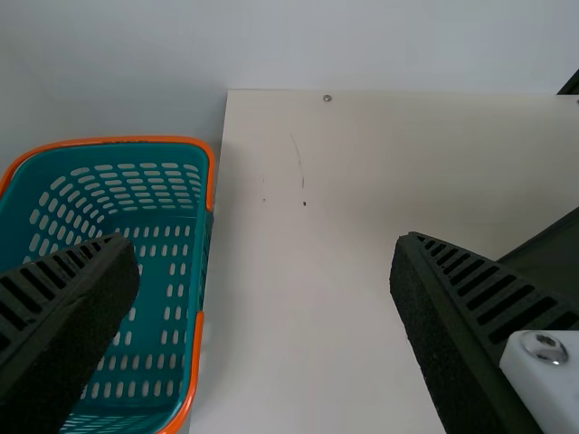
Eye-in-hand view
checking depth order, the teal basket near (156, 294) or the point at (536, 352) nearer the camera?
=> It's the point at (536, 352).
